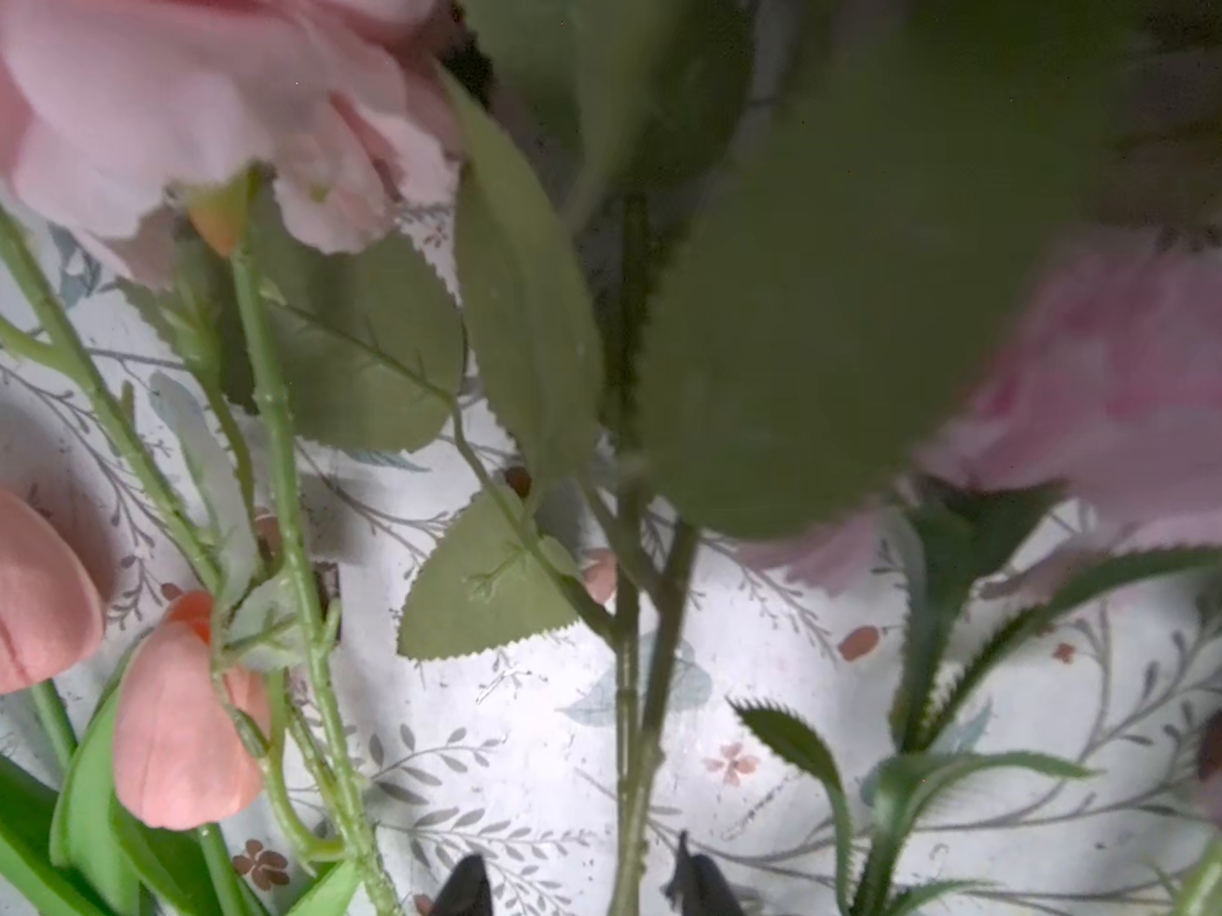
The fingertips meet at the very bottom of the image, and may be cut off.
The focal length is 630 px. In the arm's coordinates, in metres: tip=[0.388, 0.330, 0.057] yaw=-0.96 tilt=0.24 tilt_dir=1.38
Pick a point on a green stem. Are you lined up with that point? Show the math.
Green stem: pixel (628, 760)
Spot straight below the gripper: (630, 728)
Offset right in the picture ~ -0.001 m
Offset up in the picture ~ -0.008 m
Picture right, in the arm's axes = (cos(yaw), sin(yaw)) = (cos(-0.96), sin(-0.96)) = (0.574, -0.819)
Picture up, in the arm's axes = (-sin(yaw), cos(yaw)) = (0.819, 0.574)
Move = offset right * picture right + offset up * picture up = -0.001 * (0.574, -0.819) + (-0.008) * (0.819, 0.574) = (-0.007, -0.004) m
Target = tip + move = (0.388, 0.330) + (-0.007, -0.004) = (0.381, 0.326) m
Length of the move = sqrt((-0.007)**2 + (-0.004)**2) = 0.008 m
Lined up (within 0.02 m)? 0.008 < 0.02, so yes
